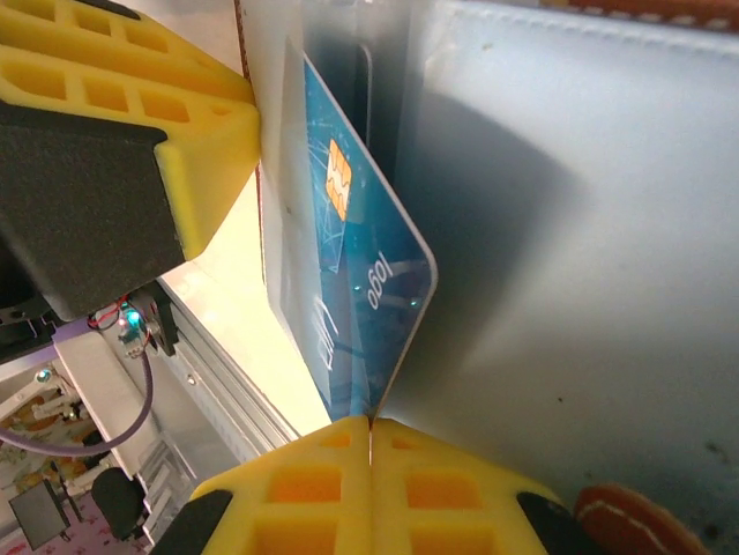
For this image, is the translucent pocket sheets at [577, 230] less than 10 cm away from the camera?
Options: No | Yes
Yes
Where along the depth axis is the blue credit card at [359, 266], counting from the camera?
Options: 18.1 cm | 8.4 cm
8.4 cm
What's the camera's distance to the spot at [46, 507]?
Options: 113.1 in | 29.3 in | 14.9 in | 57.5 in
113.1 in
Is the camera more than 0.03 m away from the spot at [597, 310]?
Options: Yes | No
Yes
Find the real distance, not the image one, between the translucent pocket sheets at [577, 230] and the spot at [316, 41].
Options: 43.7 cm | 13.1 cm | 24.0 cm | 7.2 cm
7.2 cm
